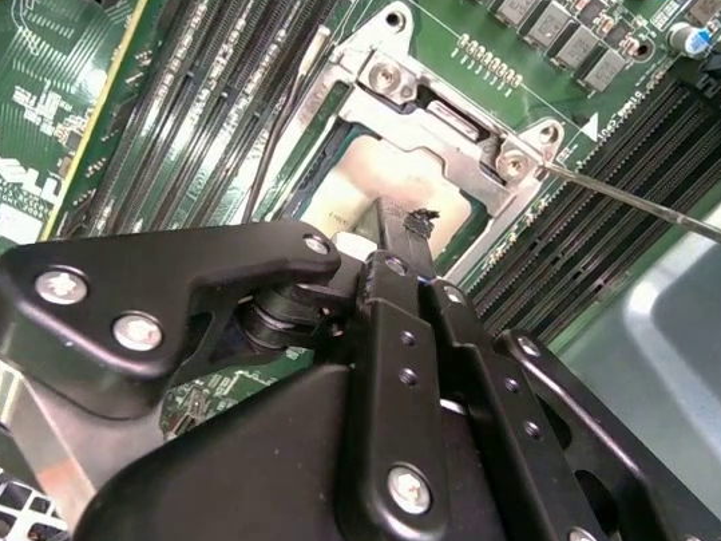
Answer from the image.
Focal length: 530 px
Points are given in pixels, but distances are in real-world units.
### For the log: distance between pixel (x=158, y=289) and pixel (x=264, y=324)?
3.2 centimetres

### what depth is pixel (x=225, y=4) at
13.4 centimetres

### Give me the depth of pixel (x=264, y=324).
10.7 centimetres

